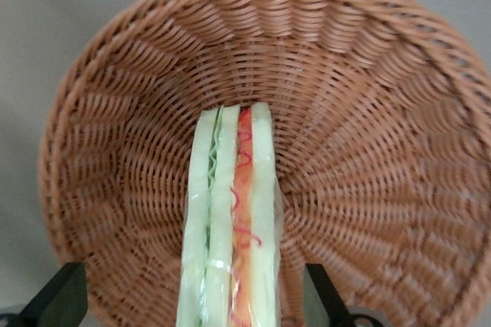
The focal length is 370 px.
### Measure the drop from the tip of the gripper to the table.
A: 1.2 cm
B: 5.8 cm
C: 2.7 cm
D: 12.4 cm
D

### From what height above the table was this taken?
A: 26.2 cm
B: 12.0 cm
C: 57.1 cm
A

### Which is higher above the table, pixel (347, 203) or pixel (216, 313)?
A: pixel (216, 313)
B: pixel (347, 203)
A

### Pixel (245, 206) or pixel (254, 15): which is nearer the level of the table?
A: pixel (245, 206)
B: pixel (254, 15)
B

